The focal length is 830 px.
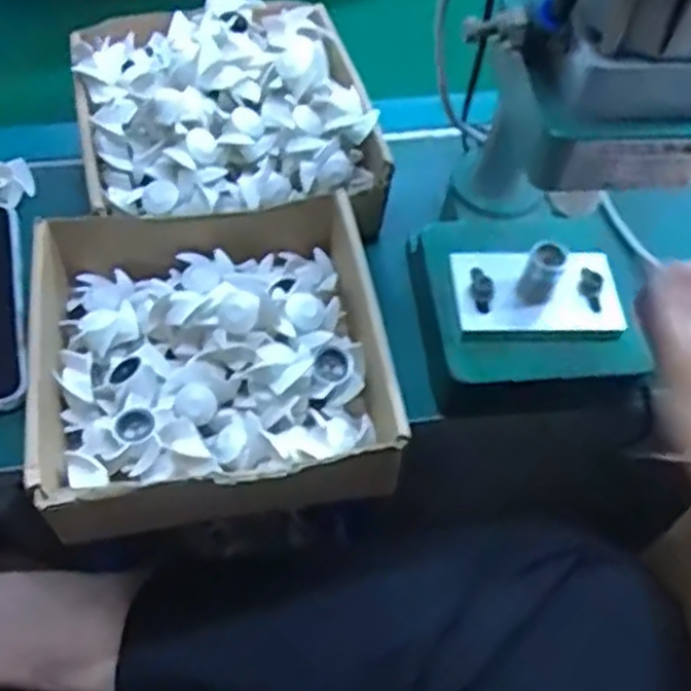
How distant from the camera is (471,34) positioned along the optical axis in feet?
1.194

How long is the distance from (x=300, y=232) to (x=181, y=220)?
0.269ft

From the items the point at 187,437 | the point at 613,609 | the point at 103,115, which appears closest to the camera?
the point at 187,437

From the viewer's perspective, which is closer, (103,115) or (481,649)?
(481,649)

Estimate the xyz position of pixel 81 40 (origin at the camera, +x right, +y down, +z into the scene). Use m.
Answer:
(-0.192, -0.222, 0.590)

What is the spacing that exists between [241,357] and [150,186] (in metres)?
0.141

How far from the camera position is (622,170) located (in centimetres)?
37.0

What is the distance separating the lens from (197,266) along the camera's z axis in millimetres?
533

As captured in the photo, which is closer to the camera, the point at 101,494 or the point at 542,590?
the point at 101,494

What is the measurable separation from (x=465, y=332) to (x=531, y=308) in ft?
0.156

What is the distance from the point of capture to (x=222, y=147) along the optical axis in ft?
1.823

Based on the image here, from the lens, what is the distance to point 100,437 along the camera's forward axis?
0.469 m

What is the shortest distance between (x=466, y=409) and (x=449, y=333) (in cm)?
5.4

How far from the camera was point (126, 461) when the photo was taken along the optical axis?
1.506 feet

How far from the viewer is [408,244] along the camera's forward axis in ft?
1.958

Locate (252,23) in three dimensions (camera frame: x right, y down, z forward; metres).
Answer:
(-0.071, -0.248, 0.628)

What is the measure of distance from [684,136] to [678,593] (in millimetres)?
303

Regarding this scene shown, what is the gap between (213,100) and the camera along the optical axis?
1.873 feet

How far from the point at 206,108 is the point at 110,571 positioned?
332 millimetres

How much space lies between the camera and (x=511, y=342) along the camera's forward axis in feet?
1.659

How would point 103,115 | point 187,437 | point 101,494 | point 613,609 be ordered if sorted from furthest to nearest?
point 103,115, point 613,609, point 187,437, point 101,494

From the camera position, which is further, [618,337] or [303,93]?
[303,93]

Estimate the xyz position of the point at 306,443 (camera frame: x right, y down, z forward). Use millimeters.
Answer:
(-22, 55, 462)
